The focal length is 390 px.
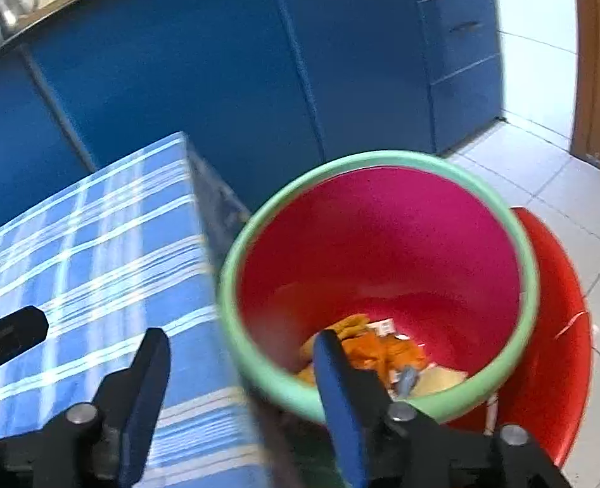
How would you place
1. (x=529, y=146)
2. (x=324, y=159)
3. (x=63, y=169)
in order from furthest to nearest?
1. (x=529, y=146)
2. (x=324, y=159)
3. (x=63, y=169)

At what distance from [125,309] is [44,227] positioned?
0.245 metres

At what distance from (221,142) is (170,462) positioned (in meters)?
0.667

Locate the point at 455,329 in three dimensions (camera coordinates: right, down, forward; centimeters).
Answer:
(18.6, 9.9, 42.8)

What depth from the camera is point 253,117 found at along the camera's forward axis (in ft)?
2.514

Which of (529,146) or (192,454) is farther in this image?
(529,146)

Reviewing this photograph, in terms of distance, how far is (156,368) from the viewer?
9.8 centimetres

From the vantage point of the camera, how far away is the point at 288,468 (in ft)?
0.761

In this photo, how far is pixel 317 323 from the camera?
46.9 centimetres

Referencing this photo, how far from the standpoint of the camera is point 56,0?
0.457m

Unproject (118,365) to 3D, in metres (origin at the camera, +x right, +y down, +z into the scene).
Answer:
(-0.125, 0.086, 0.241)

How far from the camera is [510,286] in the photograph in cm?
28.2

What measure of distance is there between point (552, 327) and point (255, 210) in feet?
2.330

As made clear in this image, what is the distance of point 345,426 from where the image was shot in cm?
8.4

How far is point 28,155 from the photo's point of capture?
56.1 centimetres

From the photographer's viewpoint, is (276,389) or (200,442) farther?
(276,389)

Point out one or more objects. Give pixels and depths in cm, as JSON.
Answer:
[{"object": "bin", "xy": [373, 289], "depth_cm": 47.3}, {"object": "red bucket", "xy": [557, 327], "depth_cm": 26.4}]

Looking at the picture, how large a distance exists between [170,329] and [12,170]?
1.826 feet
